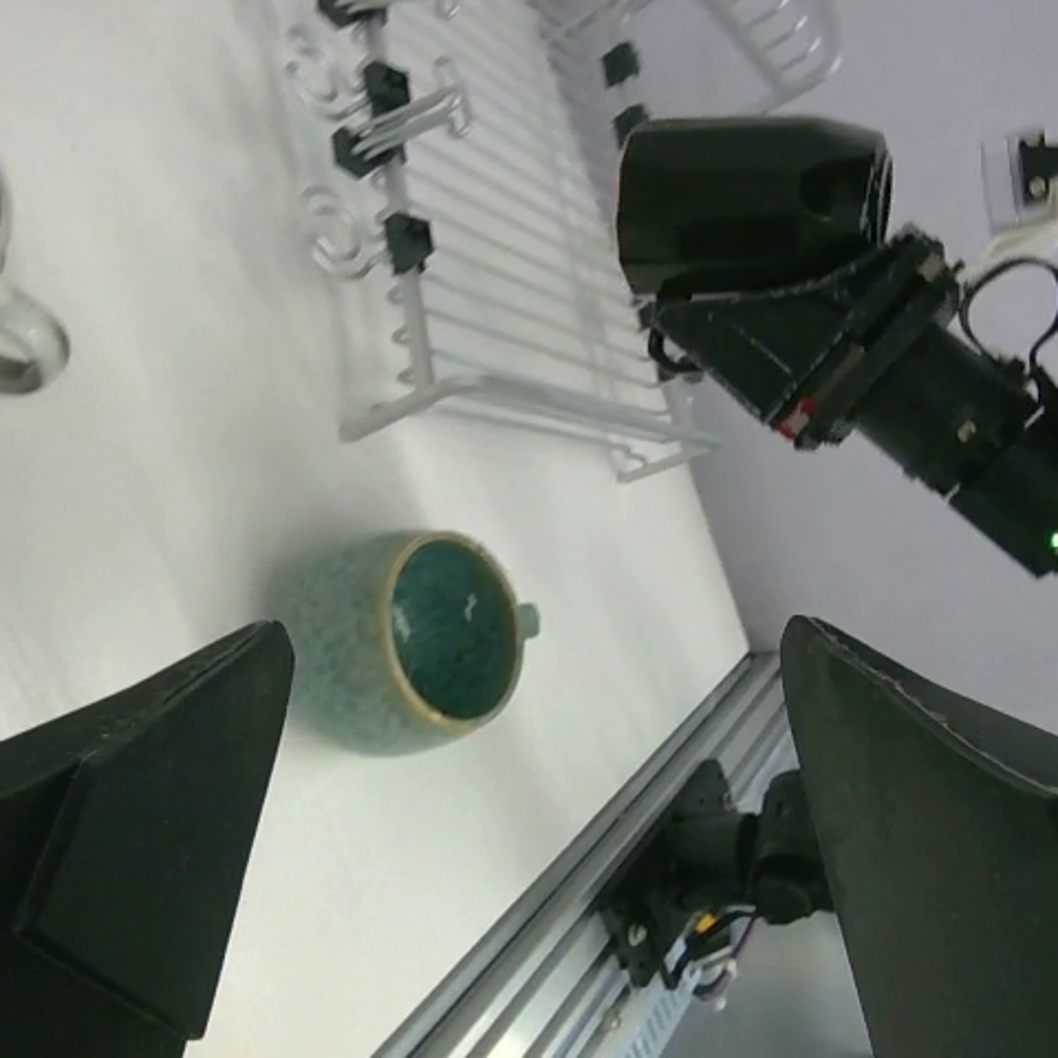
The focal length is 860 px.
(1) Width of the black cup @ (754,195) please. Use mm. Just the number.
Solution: 73
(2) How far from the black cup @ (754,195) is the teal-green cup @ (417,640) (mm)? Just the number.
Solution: 262
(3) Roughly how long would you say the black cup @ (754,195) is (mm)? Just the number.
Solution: 116
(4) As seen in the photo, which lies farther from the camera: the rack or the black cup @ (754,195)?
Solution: rack
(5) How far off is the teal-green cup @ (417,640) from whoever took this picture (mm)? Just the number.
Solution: 441
